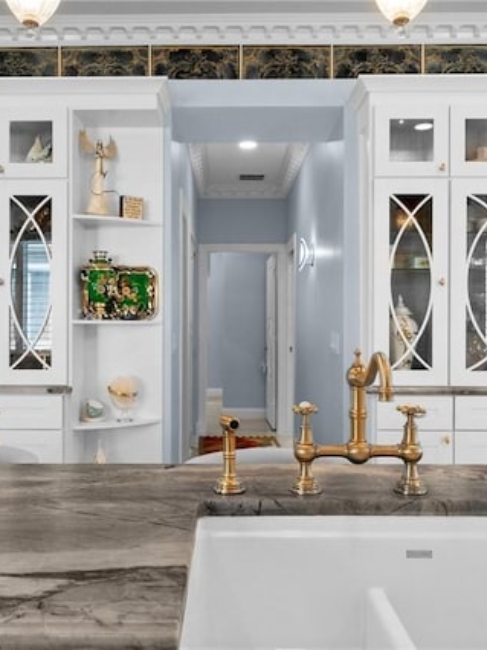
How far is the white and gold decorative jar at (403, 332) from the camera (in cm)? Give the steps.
Edge pixels: (400, 294), (404, 369)
Physical size ≈ 33.9 cm
Size in the image = √((404 − 400)² + (369 − 294)²) = 75 px
Focal length ≈ 680 px
Distance from the camera = focal length × physical size / size in the image = 680 × 33.9 / 75 = 307.4 cm
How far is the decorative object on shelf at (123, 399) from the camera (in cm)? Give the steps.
Edge pixels: (123, 376), (123, 422)
Physical size ≈ 23.3 cm
Size in the image = 422 − 376 = 46 px
Distance from the camera = focal length × physical size / size in the image = 680 × 23.3 / 46 = 344.4 cm
